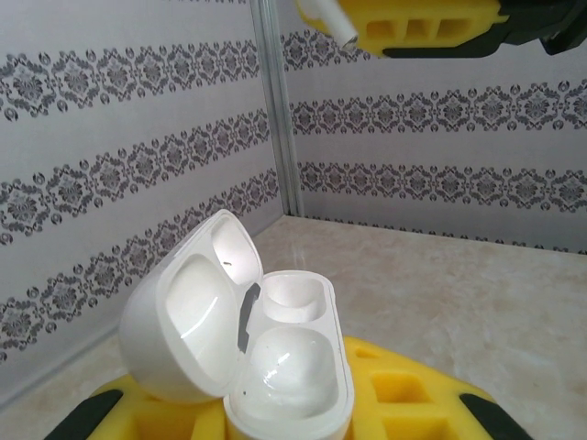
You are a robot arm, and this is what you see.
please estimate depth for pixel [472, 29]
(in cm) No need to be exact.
12 centimeters
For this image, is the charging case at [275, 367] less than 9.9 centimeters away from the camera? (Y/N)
Y
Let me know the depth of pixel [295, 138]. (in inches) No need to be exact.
32 inches
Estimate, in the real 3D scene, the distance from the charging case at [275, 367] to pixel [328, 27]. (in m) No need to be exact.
0.09 meters
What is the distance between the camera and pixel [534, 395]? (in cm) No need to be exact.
34 centimeters
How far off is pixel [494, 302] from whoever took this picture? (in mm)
461 millimeters
